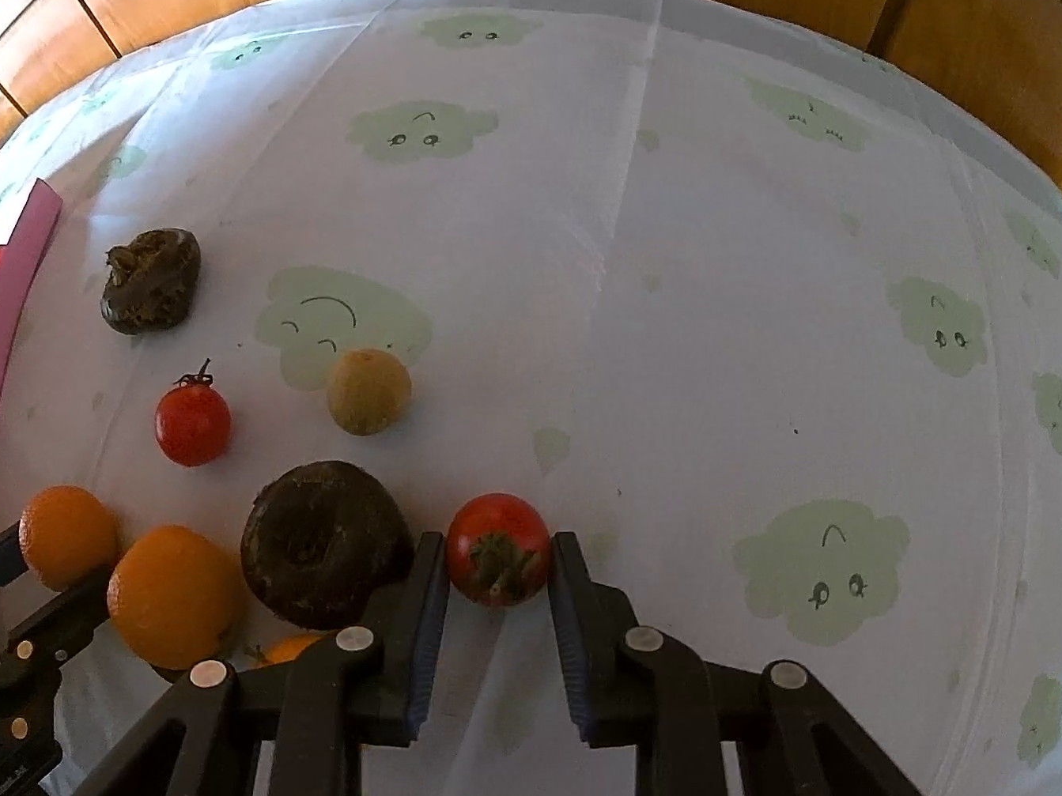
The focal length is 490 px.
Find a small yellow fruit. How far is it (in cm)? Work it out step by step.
Location: (369, 383)
Edges: (369, 348), (369, 435)
Apparent span = 435 - 348 = 87 px
Real span: about 2.3 cm
Distance from the camera = focal length * real span / apparent span = 490 * 2.3 / 87 = 13.0 cm
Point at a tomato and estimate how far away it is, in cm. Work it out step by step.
Location: (496, 541)
Edges: (498, 493), (498, 605)
Apparent span = 605 - 493 = 112 px
Real span: about 2.5 cm
Distance from the camera = focal length * real span / apparent span = 490 * 2.5 / 112 = 10.9 cm
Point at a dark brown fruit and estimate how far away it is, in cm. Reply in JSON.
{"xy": [325, 533], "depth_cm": 10.8}
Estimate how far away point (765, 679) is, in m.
0.07
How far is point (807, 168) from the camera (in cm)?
15.8
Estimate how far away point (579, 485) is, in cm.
13.0
